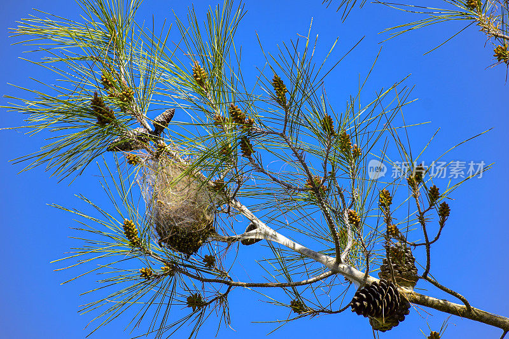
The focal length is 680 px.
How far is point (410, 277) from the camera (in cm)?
86.5
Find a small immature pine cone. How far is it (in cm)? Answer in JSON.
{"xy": [102, 110], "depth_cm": 84.8}
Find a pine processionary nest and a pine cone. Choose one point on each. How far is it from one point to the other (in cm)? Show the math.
Pine processionary nest: pixel (178, 204), depth ~ 87.4 cm
Pine cone: pixel (376, 299), depth ~ 81.2 cm
Gap across the image ~ 27.0 cm
Depth gap = 87.4 - 81.2 = 6.2 cm
Straight-line distance = sqrt(gap across the image**2 + depth gap**2) = sqrt(27.0**2 + 6.2**2) = 27.7 cm
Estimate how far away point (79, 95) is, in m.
0.867
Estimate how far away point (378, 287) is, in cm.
82.8
